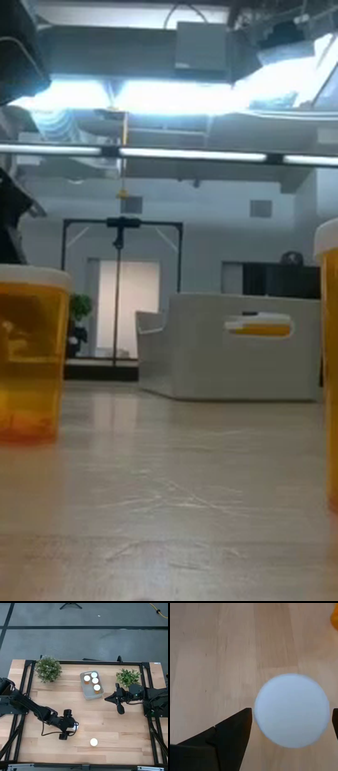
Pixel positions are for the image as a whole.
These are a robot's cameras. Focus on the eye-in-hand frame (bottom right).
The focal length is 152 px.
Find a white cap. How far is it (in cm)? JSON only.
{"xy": [292, 710], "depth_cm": 9.2}
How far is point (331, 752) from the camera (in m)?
0.141
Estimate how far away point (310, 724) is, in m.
0.089
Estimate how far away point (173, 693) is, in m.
0.163
